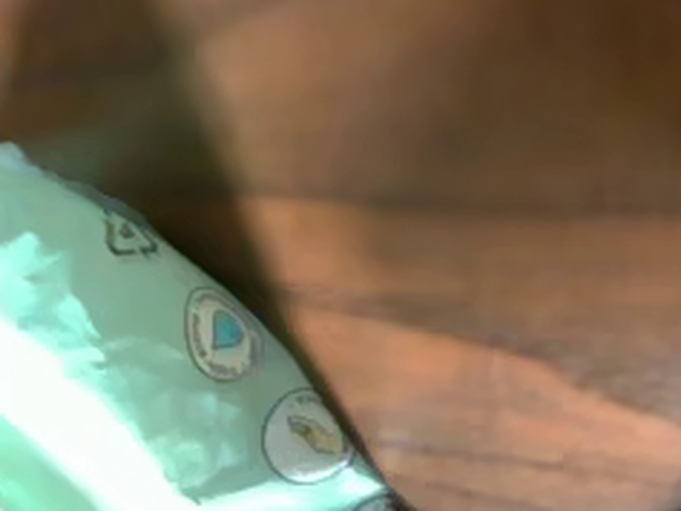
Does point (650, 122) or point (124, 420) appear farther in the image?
point (124, 420)

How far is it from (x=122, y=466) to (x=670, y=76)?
82 millimetres

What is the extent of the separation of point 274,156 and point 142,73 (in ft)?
0.077

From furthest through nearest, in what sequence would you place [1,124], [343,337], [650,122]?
1. [1,124]
2. [343,337]
3. [650,122]

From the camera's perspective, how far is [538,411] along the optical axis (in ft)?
0.300

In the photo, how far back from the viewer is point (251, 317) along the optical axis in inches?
4.81

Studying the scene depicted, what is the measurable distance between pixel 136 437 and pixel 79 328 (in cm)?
1.5

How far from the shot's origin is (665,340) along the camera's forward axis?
76mm

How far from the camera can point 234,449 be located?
11.5 centimetres

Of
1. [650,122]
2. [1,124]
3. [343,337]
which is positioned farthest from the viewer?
[1,124]

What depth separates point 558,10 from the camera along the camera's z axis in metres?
0.069

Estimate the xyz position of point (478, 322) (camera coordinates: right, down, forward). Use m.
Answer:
(0.014, 0.007, 0.092)

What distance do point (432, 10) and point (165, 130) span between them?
49 mm

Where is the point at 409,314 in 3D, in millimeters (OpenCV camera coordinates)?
(7, 6, 99)

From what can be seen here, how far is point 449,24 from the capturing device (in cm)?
7.7

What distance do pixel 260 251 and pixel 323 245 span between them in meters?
0.013

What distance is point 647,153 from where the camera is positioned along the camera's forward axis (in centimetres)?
6.9

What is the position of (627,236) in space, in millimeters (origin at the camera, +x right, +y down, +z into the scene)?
(23, -1, 74)

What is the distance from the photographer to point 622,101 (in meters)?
0.069

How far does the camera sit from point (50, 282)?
114mm

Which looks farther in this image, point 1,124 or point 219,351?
point 1,124

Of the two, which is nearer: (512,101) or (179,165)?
(512,101)
